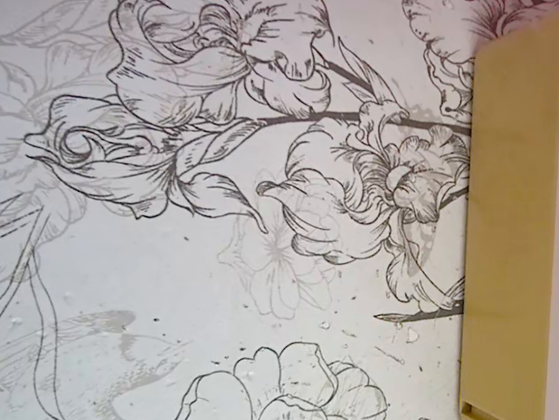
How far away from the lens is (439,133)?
29.9 cm

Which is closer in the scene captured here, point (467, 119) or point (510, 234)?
point (510, 234)

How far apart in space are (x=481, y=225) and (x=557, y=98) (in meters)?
0.076

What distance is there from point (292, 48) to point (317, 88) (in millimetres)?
19

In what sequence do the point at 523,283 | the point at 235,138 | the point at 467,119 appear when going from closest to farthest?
the point at 523,283, the point at 235,138, the point at 467,119

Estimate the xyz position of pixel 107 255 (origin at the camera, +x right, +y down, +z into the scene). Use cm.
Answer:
(-6.4, 1.9, 26.6)

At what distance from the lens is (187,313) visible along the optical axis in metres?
0.271

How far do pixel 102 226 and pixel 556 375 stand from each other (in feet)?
0.635

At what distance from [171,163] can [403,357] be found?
0.137 meters

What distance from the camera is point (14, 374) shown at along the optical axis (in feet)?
0.846

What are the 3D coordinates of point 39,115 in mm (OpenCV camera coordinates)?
(-84, -31, 262)

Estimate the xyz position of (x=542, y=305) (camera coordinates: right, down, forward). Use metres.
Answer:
(0.113, 0.038, 0.232)

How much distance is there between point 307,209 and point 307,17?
0.082 metres

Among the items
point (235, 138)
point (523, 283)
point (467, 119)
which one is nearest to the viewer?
point (523, 283)

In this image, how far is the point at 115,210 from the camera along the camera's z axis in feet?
0.874

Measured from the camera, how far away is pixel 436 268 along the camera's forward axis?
297 millimetres

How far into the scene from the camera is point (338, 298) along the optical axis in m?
0.285

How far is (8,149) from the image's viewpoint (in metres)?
0.260

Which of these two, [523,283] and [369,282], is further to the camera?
[369,282]

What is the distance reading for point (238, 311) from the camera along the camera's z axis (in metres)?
0.275

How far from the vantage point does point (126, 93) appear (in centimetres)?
26.8
